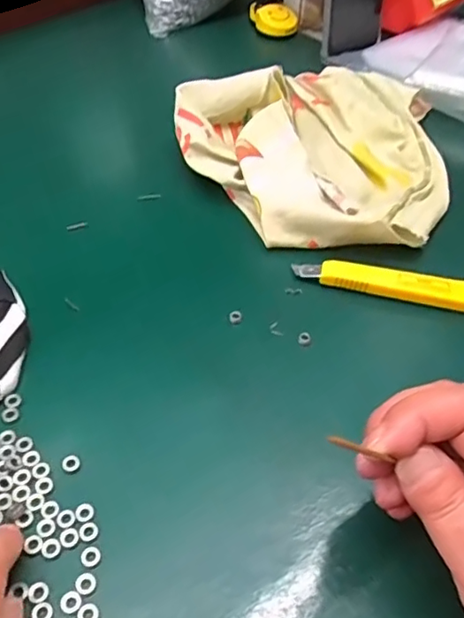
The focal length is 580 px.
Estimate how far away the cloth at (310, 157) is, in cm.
42.3
